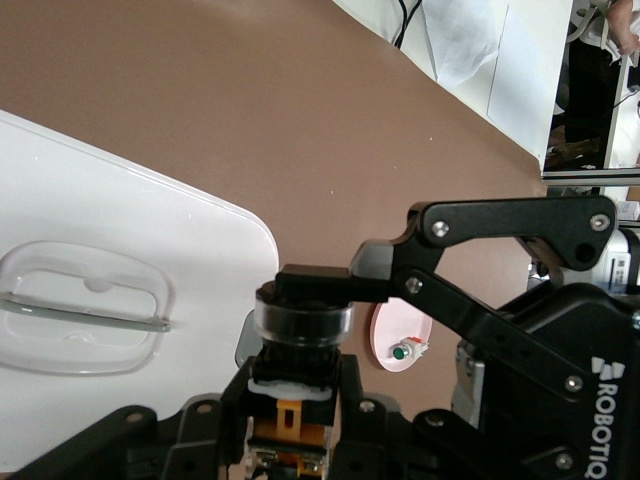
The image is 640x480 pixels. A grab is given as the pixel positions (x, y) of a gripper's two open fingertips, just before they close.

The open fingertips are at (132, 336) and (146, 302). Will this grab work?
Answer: Yes

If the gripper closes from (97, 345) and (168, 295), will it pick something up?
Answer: Yes

